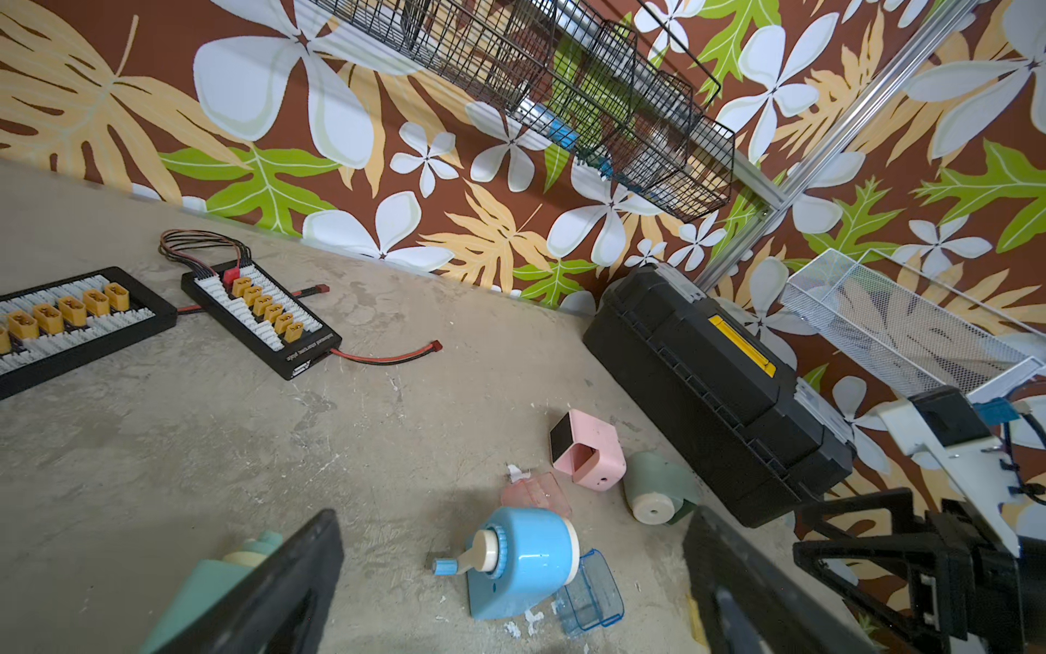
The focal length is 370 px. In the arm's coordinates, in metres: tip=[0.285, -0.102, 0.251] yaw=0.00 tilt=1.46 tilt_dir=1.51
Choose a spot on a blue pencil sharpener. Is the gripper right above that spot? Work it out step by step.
Blue pencil sharpener: pixel (517, 564)
Where the gripper would land: below the picture
Offset right in the picture: about 0.091 m
Offset up in the picture: about 0.077 m
Picture right, in the arm's axes = (cos(yaw), sin(yaw)) = (cos(0.00), sin(0.00)) = (1.000, 0.000)
Picture up, in the arm's axes = (-sin(yaw), cos(yaw)) = (0.000, 1.000)
Move = offset right * picture right + offset up * picture up = 0.091 * (1.000, 0.000) + 0.077 * (0.000, 1.000) = (0.091, 0.077) m
Goal = tip + move = (0.285, -0.102) + (0.091, 0.077) = (0.376, -0.025) m
Distance to move = sqrt(0.091^2 + 0.077^2) = 0.119 m
Lined up (within 0.02 m)? 0.119 >= 0.02, so no
